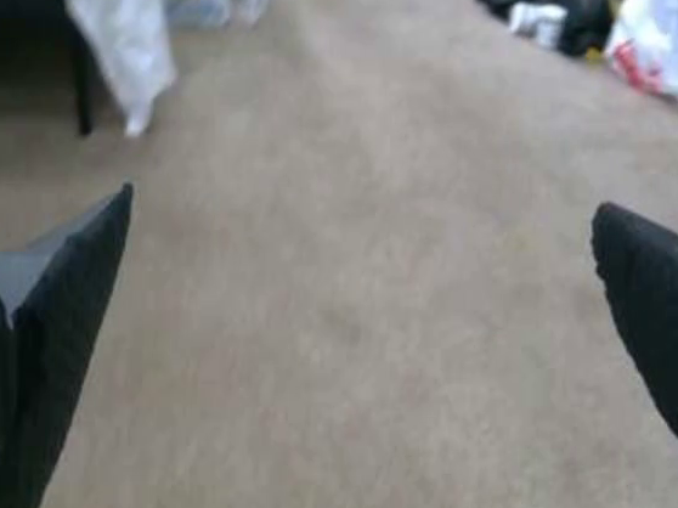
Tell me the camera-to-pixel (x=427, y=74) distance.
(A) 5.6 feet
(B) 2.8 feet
(A) 5.6 feet
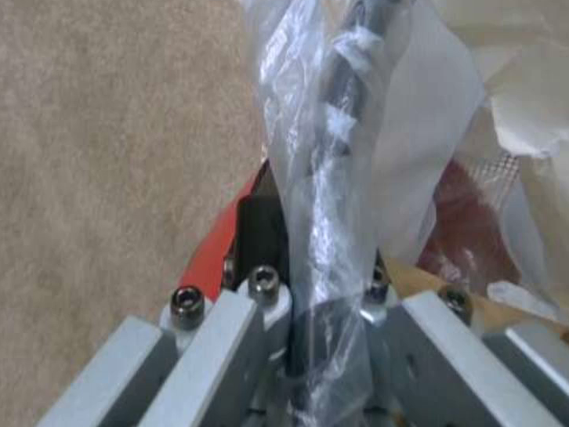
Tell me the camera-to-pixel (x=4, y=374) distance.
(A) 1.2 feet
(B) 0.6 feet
(A) 1.2 feet
